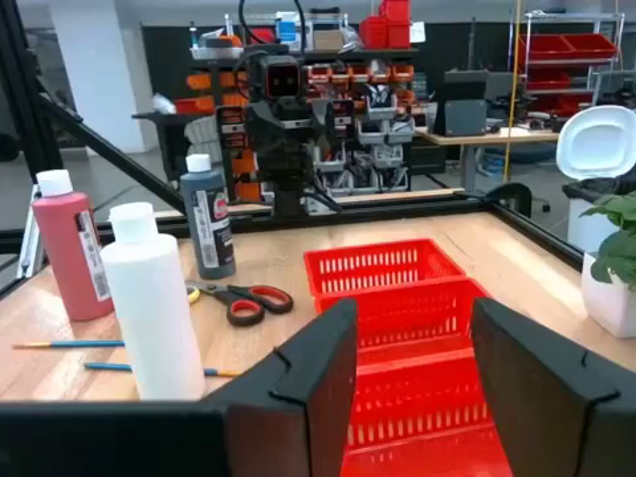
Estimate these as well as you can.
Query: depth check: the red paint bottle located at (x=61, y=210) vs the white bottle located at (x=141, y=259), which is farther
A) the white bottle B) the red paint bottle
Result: B
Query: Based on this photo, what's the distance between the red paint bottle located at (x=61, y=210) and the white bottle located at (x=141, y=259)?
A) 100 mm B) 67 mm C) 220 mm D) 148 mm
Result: C
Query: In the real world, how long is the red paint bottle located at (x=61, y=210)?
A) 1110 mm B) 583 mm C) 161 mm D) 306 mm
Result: C
